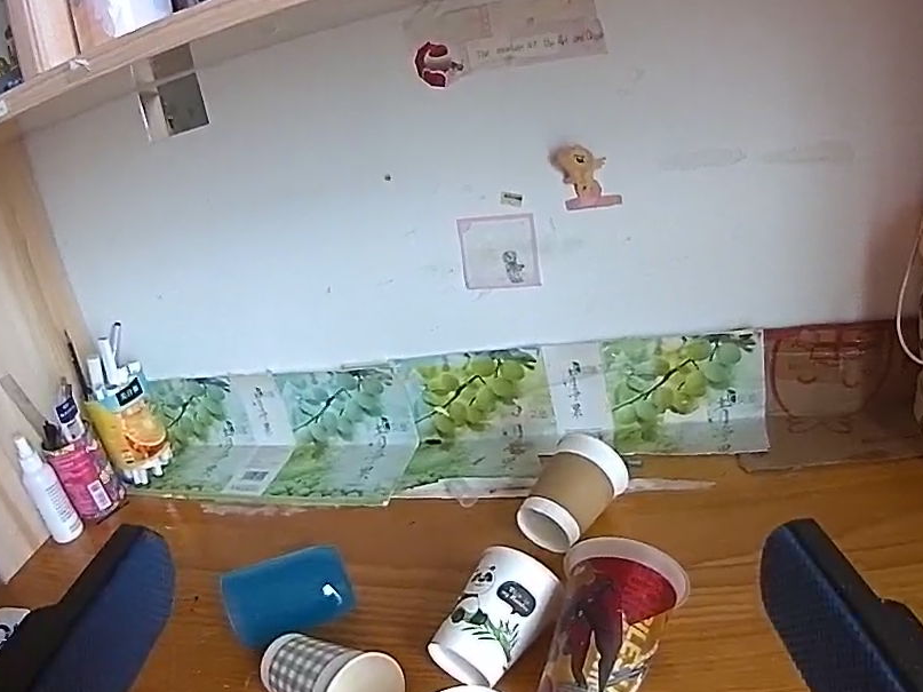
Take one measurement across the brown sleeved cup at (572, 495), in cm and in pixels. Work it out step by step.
Physical size ≈ 6.3 cm
Edge pixels: (540, 466), (597, 518)
Size in the image = √((597 − 540)² + (518 − 466)²) = 77 px
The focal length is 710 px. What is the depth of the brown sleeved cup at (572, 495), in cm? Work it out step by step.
Depth = focal length × physical size / size in the image = 710 × 6.3 / 77 = 58.1 cm
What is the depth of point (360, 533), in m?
0.630
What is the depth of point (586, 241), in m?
0.620
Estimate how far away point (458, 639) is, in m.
0.425
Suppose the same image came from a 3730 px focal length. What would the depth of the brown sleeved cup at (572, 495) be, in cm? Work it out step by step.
Depth = focal length × physical size / size in the image = 3730 × 6.3 / 77 = 305.2 cm
